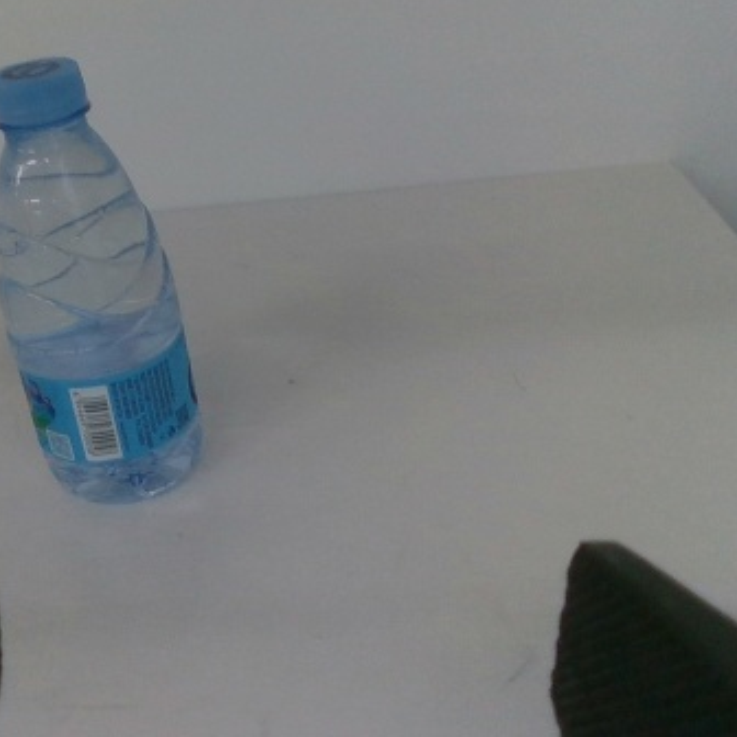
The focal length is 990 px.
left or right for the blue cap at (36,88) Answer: left
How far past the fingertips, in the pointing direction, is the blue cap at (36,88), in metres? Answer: 0.22
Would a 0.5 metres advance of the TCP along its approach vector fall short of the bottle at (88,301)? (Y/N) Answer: N.
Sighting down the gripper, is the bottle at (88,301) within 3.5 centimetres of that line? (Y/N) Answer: N.
